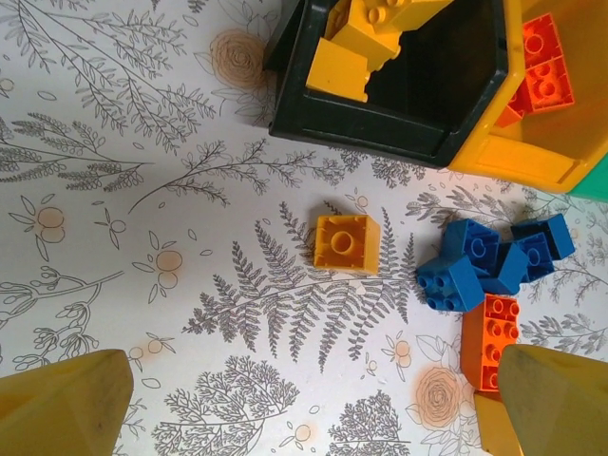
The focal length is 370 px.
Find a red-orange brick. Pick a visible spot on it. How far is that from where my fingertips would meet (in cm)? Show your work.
Where the fingertips would meet: pixel (314, 364), depth ≈ 9.4 cm
Red-orange brick: pixel (495, 337), depth ≈ 24.9 cm
Ahead = object depth − fingertip depth = 24.9 − 9.4 = 15.5 cm
Right of the fingertips ≈ 12.6 cm
Down from the fingertips ≈ 3.9 cm
Straight-line distance = √(ahead² + right² + down²) = √(15.5² + 12.6² + 3.9²) = 20.4 cm
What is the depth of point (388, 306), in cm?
24.2
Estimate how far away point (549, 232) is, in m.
0.271
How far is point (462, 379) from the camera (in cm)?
25.6
